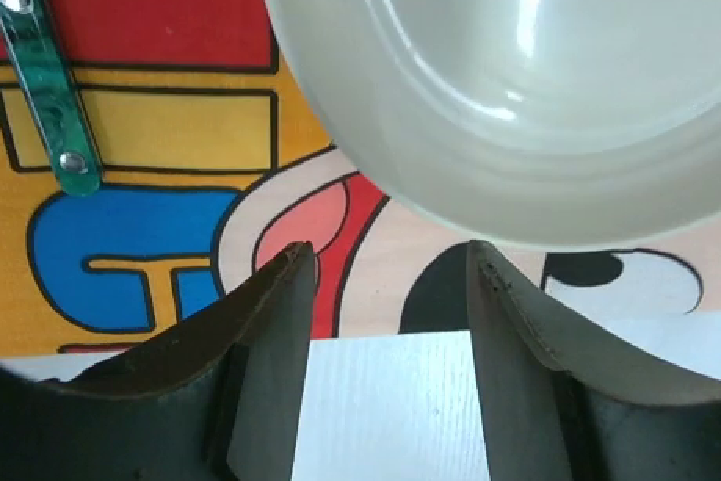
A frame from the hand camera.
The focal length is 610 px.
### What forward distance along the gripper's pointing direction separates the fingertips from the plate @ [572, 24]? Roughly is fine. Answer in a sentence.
Along the gripper's pointing direction, the plate @ [572, 24] lies ahead of the fingertips by 3 inches.

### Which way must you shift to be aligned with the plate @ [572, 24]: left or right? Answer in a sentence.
To reach the plate @ [572, 24], the hand has to go right.

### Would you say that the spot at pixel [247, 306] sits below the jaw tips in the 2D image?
Yes.

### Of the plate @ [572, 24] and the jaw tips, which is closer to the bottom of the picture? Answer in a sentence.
The jaw tips are closer to the bottom edge than the plate @ [572, 24].

